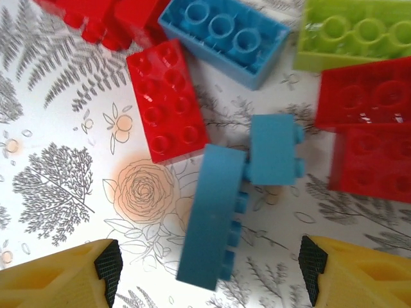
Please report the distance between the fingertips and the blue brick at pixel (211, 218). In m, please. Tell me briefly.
Around 0.020 metres, I'd say.
